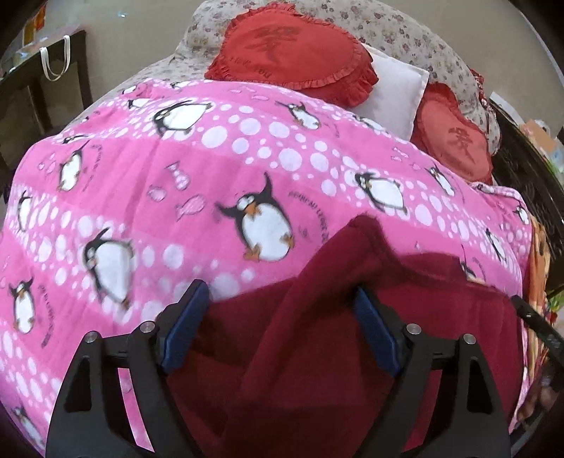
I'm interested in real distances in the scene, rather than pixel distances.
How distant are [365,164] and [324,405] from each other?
0.661ft

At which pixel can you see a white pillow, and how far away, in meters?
(395, 92), 0.432 meters

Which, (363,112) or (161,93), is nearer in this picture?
(161,93)

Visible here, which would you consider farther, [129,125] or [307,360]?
[129,125]

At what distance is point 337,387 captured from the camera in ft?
0.290

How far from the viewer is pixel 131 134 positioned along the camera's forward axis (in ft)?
0.469

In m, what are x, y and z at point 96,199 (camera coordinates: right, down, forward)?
(-0.138, -0.024, 0.119)

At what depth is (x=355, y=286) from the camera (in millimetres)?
107

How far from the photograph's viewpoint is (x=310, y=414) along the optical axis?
0.081m

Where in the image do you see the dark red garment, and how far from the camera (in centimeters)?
[317, 334], 10.1 centimeters

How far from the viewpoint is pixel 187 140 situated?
14.6 centimetres

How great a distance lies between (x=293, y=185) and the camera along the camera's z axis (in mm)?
149

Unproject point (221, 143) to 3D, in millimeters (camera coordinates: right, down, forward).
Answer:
(-43, -66, 151)

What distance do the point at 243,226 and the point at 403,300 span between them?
11.0 centimetres

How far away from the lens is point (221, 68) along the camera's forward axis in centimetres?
42.4

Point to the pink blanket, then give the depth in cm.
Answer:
(219, 169), 14.2 cm

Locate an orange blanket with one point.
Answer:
(539, 254)

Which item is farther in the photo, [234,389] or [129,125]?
[129,125]

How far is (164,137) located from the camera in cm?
14.3

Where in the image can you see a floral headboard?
(395, 31)

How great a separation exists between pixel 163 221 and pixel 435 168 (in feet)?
1.005

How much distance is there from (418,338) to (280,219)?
0.103 metres
